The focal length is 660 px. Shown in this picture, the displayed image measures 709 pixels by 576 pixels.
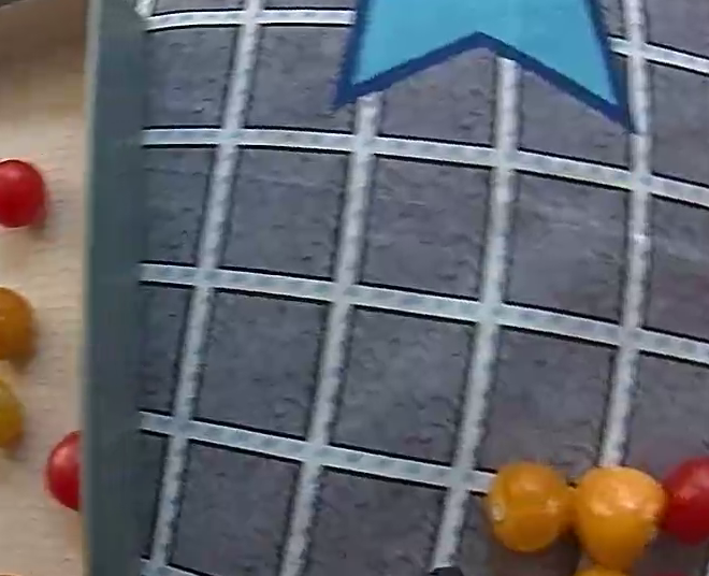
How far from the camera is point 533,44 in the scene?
7.26 inches

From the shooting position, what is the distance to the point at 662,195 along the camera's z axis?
17.2cm

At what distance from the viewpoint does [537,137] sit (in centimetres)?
17.9

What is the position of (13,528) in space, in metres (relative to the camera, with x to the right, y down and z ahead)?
(-0.106, 0.074, 0.178)

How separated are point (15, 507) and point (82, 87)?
0.462 ft

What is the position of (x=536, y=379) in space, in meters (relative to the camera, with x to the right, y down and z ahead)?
(0.048, 0.022, 0.168)

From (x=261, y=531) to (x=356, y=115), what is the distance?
0.394ft

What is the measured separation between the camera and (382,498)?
16.8 cm

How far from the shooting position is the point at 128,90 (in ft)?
0.61

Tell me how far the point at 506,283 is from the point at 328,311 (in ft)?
0.16

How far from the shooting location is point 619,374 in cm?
16.6

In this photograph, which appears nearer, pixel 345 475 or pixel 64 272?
pixel 345 475

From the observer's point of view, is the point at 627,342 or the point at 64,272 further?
the point at 64,272

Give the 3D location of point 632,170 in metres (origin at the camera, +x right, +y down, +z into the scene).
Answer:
(0.079, -0.035, 0.174)

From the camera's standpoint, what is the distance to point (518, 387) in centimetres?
16.8

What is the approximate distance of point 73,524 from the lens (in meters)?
0.17

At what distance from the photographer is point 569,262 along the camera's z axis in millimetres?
172

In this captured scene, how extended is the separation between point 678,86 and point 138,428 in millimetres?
189

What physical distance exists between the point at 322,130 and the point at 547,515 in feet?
0.39

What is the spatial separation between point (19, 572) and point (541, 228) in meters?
0.19
